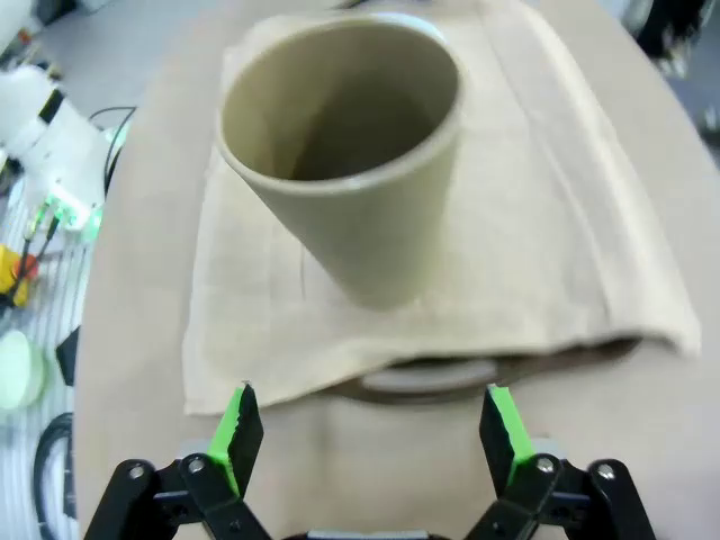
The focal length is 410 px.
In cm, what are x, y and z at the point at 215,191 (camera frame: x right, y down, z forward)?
(-12.2, -7.2, 31.4)

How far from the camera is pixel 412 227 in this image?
150mm

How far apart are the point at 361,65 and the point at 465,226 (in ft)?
0.476

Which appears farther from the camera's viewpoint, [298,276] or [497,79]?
[497,79]

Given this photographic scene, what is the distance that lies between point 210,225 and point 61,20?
4892 millimetres

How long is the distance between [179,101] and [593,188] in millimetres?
414

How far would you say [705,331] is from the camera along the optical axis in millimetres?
221

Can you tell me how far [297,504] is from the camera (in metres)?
0.228

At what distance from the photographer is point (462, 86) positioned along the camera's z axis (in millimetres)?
118

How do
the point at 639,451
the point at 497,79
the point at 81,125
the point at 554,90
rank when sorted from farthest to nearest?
the point at 81,125, the point at 497,79, the point at 554,90, the point at 639,451

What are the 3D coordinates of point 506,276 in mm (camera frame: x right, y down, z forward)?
(93, -2, 254)

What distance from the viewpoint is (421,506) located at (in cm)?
21.7

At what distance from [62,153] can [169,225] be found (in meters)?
0.299

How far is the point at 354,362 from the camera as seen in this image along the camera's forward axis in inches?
9.20

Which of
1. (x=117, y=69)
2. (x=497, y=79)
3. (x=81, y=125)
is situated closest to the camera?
(x=497, y=79)

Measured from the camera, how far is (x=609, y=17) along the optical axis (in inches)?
14.38

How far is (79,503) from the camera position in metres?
0.243

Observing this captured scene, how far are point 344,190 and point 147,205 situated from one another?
303 mm

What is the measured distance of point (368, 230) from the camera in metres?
0.138

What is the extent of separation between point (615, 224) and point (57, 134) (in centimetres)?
62.8

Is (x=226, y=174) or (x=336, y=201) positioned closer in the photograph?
(x=336, y=201)

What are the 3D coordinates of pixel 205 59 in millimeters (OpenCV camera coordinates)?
(-192, -266, 417)

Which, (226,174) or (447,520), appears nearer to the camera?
(447,520)
